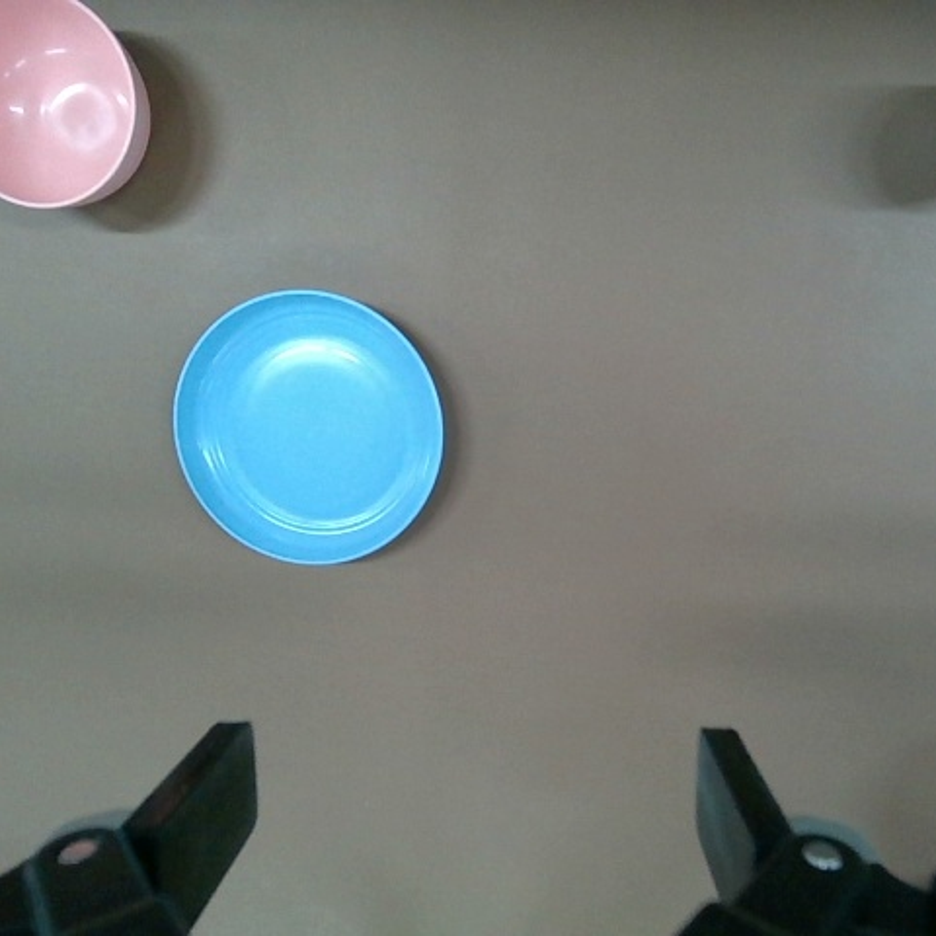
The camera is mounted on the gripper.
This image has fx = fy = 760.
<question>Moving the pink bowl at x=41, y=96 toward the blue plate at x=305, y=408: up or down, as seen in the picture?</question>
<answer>down</answer>
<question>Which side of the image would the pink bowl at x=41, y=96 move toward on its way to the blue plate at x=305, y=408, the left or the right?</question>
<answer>right</answer>
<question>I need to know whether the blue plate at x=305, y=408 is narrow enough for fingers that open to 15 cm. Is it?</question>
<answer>No</answer>
